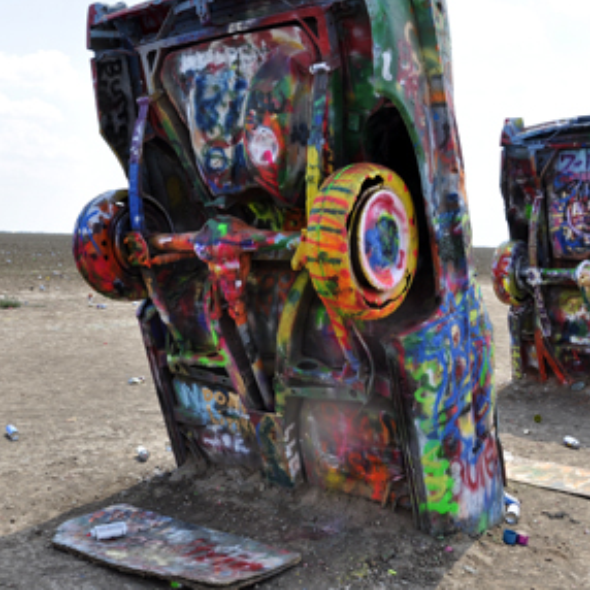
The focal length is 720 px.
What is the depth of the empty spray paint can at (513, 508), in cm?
450.2
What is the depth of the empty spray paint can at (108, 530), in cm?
423.4
